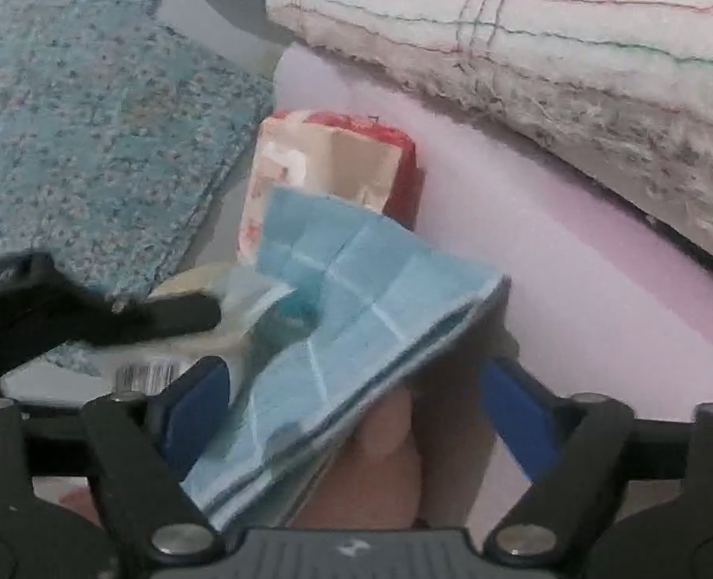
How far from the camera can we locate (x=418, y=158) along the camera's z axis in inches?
11.22

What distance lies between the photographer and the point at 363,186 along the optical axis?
0.900ft

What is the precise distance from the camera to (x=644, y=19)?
12.7 cm

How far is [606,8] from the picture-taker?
5.48 inches

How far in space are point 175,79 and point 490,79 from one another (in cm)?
167.5

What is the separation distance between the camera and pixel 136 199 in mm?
1787

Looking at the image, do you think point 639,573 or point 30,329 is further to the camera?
point 30,329

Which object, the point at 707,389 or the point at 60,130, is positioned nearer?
the point at 707,389

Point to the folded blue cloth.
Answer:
[354, 317]

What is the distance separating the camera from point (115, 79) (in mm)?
1610

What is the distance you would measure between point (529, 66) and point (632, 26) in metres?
0.05

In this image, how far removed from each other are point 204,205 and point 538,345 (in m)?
1.78

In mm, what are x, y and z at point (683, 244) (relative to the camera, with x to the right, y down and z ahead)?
(99, -12, 157)

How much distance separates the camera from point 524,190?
0.703ft

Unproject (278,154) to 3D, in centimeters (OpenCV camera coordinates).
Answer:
(-4.6, -8.0, 33.8)

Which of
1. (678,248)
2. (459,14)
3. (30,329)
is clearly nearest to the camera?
(678,248)

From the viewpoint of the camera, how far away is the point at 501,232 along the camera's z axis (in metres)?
0.22

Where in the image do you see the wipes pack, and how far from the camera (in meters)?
[338,161], 0.272 meters

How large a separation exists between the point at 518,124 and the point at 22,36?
182.0cm
